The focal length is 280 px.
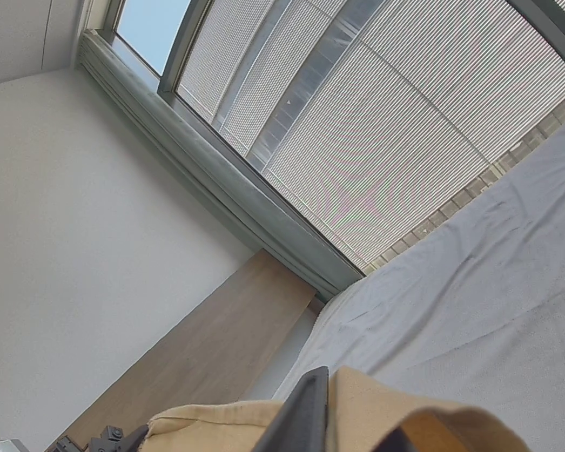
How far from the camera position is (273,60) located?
1249mm

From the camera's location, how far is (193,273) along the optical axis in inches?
54.30

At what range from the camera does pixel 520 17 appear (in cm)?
63.4

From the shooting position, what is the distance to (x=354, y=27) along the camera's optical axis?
989 mm

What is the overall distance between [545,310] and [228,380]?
108.9 cm

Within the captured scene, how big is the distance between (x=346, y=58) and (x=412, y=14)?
0.328 m

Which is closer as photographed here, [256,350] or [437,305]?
[437,305]

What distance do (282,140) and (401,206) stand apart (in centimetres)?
68.3

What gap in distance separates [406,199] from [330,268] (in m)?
0.519

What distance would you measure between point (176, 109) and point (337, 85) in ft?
3.369

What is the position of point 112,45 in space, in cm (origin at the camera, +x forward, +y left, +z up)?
(170.2, 129.3, 128.7)

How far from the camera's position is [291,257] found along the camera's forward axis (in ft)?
4.880

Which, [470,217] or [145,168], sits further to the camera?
[145,168]

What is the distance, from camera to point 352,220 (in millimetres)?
1384

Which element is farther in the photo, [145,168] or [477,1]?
[145,168]

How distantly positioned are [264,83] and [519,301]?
4.537ft

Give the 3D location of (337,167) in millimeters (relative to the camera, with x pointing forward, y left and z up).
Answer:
(1305, -261, 283)

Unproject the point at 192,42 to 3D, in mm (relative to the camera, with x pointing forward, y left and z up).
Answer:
(1456, 559, 1055)

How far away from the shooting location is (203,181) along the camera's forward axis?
153.9 centimetres

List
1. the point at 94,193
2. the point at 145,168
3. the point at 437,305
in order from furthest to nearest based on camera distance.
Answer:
the point at 145,168 > the point at 94,193 > the point at 437,305

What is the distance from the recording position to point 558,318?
27.0cm

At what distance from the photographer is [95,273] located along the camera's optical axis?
3.749 ft

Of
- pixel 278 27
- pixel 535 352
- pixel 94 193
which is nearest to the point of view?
pixel 535 352
